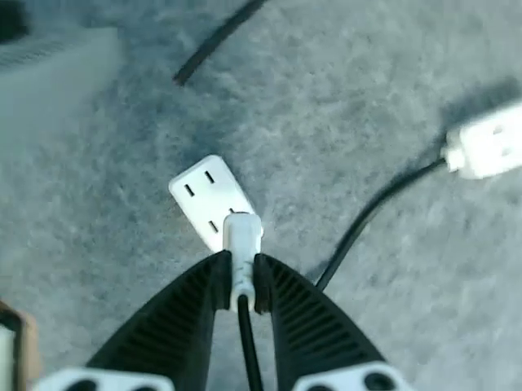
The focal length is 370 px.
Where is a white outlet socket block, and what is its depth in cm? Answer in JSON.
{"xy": [207, 191], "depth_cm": 18.8}
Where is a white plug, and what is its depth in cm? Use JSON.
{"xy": [483, 148], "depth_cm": 18.5}
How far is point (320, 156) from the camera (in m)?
0.200
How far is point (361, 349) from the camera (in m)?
0.084
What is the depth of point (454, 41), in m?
0.200
